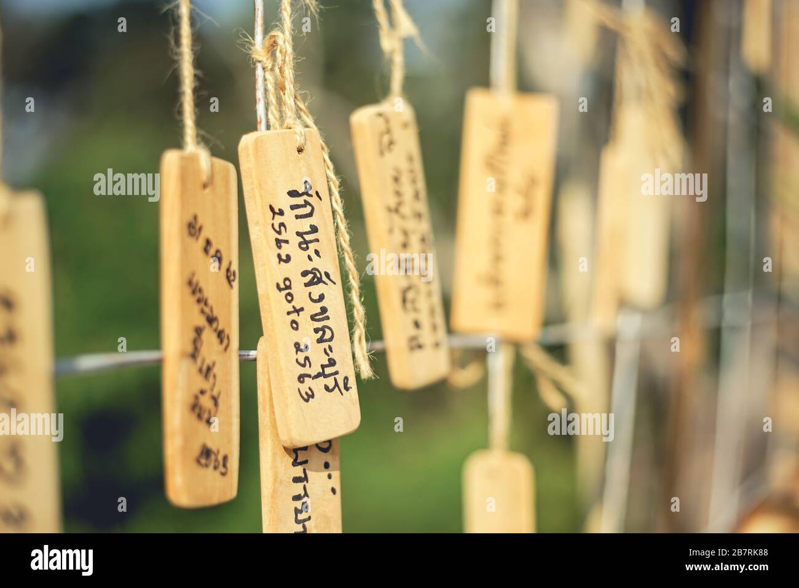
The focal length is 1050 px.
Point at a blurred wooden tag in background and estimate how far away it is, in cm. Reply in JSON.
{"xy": [199, 329], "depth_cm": 25.9}
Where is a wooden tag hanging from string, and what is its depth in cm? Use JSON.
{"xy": [294, 473], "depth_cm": 25.9}
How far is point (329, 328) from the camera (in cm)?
25.9
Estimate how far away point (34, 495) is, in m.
0.258
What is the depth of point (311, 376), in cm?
25.4
